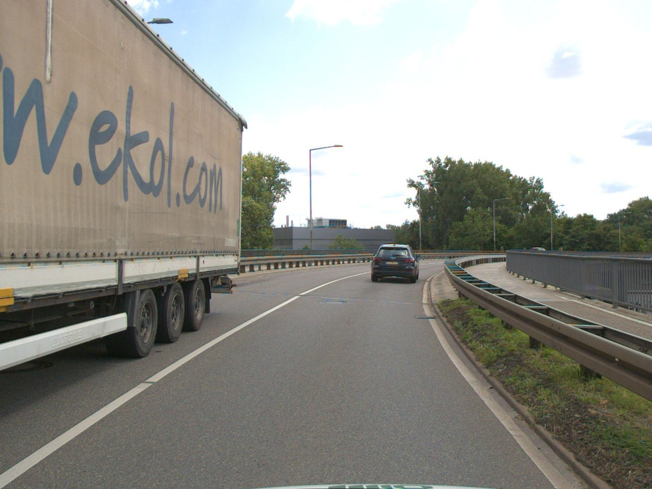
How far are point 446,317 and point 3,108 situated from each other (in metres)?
9.94

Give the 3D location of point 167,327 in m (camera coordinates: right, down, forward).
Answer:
(-2.26, 1.13, 9.48)

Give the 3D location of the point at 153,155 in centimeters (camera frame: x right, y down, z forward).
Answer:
(-219, -108, 843)

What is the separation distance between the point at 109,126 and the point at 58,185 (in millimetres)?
1334

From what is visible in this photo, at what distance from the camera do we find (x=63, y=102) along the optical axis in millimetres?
6061

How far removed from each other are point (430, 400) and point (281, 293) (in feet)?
43.6

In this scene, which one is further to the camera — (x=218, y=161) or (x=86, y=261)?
(x=218, y=161)

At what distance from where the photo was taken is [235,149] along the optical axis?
13417 mm

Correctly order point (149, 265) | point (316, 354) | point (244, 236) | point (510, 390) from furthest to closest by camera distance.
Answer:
point (244, 236), point (316, 354), point (149, 265), point (510, 390)

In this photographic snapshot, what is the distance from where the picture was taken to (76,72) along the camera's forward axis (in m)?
6.33

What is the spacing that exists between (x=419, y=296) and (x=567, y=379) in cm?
1247

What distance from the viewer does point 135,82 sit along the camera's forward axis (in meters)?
7.89

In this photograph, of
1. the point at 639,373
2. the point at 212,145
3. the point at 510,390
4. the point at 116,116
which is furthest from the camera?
the point at 212,145

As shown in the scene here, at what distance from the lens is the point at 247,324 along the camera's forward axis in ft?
42.2

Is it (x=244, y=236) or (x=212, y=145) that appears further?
(x=244, y=236)

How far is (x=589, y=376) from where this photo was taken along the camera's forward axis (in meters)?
6.38

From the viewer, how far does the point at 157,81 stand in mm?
8701

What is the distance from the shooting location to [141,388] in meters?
7.24

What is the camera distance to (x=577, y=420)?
5.34m

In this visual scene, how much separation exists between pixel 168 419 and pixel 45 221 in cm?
199

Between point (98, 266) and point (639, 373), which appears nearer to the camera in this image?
point (639, 373)

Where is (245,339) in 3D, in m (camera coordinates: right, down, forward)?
(-1.31, 1.47, 10.74)

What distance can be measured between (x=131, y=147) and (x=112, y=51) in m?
1.05
